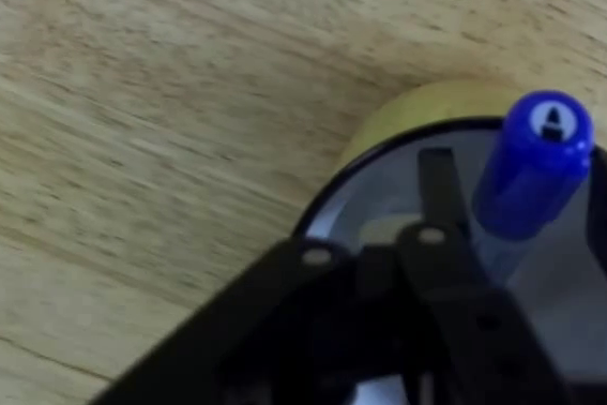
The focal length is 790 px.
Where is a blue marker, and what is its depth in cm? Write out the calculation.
Position in the image: (527, 189)
Endpoints: (485, 169), (567, 202)
Size in the image = √((567 − 485)² + (202 − 169)²) = 88 px
Real size ≈ 1.7 cm
Depth = focal length × real size / size in the image = 790 × 1.7 / 88 = 15.3 cm
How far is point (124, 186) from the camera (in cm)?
26.7
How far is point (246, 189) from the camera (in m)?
0.266
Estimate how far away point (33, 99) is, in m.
0.261
